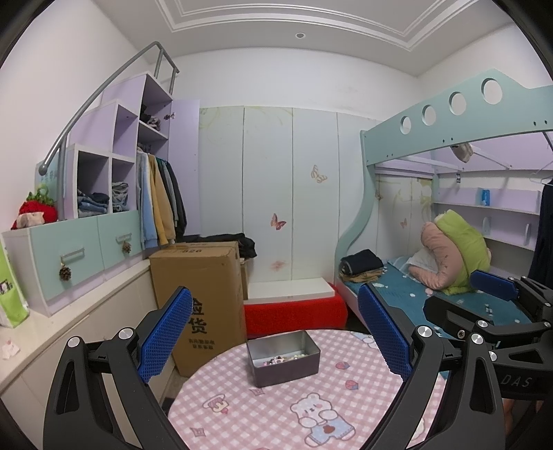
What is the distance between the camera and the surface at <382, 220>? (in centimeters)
178.6 cm
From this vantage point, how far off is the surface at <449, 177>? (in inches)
61.4 in
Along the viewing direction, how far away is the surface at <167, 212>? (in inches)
47.2 in
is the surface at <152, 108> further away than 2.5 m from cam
no
